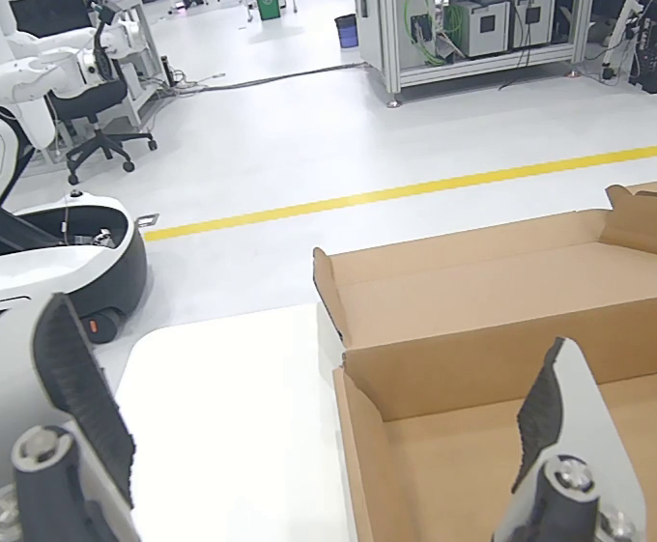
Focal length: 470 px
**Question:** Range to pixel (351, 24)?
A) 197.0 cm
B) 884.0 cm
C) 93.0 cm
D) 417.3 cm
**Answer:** D

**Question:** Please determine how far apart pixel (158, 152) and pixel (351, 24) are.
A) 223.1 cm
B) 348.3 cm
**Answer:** A

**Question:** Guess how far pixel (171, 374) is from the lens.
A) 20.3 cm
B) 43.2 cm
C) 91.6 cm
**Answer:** B

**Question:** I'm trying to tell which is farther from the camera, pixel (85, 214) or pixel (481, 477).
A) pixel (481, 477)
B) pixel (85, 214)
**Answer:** B

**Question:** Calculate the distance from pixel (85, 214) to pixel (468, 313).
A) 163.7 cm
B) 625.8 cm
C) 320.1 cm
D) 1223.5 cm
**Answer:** A

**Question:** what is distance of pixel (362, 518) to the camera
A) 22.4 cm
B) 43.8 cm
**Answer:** A

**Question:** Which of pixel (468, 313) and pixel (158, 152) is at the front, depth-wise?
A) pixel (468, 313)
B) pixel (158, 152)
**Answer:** A

